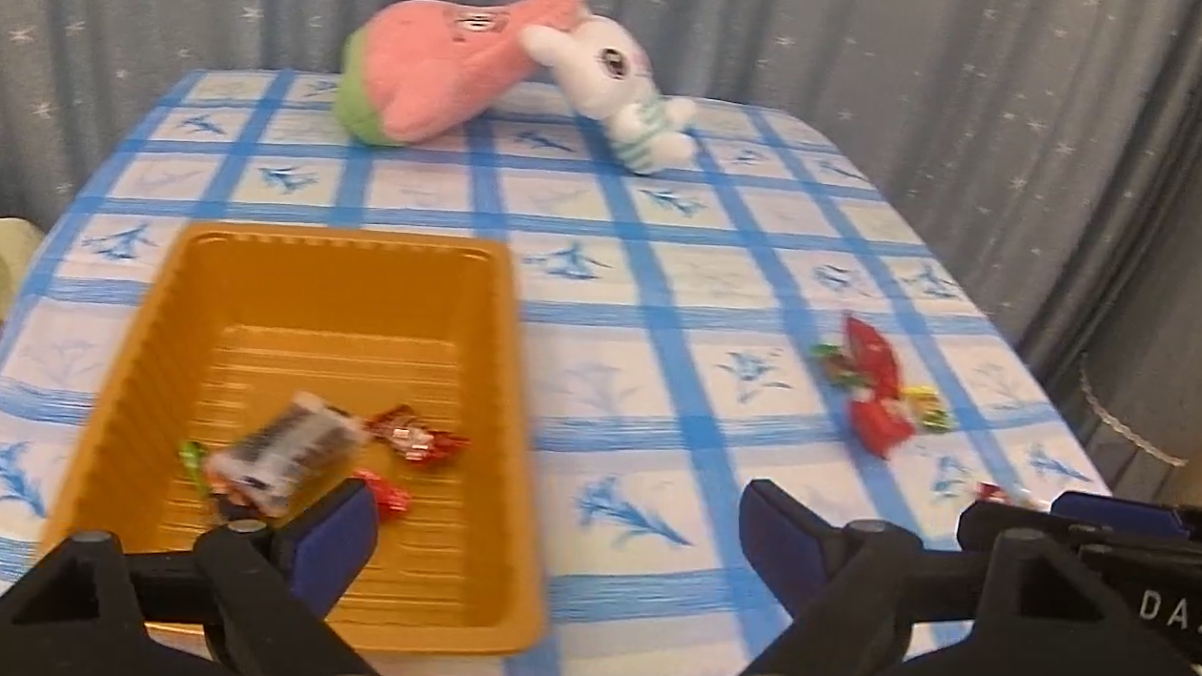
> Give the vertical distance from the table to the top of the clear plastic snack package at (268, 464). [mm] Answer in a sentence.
It reaches 42 mm.
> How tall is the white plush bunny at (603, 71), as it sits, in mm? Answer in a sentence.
I'd say 125 mm.
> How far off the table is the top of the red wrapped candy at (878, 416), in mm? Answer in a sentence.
Its top is 37 mm up.
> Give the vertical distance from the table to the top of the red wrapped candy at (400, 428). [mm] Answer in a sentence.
It reaches 18 mm.
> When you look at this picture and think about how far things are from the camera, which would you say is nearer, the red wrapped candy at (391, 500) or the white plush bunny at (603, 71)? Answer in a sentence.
Pretty sure it's the red wrapped candy.
